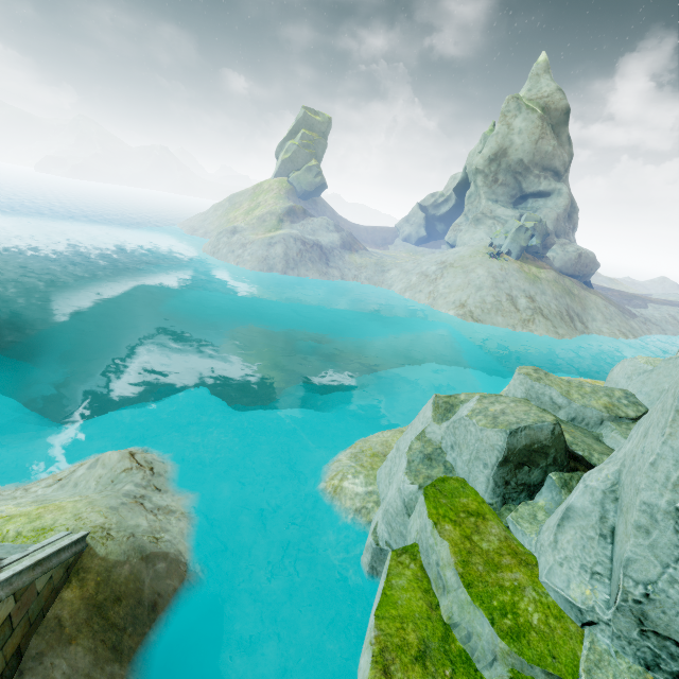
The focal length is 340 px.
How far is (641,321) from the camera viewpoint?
45.8 m

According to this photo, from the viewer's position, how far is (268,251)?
42.8 m

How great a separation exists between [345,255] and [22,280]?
44.7 meters

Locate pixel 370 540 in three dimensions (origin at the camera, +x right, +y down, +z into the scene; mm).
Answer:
(792, 5084, 8586)

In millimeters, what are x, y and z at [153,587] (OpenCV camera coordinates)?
(-3875, 5156, 7066)

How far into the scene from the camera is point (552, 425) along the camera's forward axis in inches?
275

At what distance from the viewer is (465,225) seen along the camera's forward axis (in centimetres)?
5284

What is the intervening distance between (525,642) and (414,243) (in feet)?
223

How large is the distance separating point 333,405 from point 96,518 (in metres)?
12.9

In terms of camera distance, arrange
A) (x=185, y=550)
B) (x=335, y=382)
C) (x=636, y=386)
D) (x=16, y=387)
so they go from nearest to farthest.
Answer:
(x=185, y=550), (x=636, y=386), (x=16, y=387), (x=335, y=382)

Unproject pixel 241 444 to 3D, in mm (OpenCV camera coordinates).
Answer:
(-3688, 3927, 12758)

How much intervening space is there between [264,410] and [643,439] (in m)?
13.2

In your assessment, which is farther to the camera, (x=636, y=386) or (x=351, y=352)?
(x=351, y=352)

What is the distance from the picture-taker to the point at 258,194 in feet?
210

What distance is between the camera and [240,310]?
122 feet

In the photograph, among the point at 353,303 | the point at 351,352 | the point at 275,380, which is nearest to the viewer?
the point at 275,380

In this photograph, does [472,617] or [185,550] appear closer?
[472,617]

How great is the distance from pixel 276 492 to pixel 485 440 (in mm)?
6904

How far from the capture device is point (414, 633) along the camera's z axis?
5297 millimetres

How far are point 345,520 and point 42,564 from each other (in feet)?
23.0

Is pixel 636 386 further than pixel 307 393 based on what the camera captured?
No

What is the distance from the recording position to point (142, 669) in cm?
634

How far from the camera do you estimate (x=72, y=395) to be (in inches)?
904
